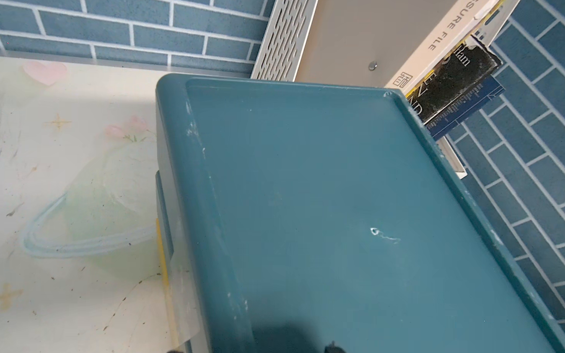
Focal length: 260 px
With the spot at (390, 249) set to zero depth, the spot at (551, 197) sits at 44.0 cm.
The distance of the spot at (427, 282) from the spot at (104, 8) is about 51.8 cm.
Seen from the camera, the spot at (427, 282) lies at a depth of 13.4 cm.
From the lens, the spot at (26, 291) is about 22.3 cm away.
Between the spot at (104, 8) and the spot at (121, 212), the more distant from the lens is the spot at (104, 8).
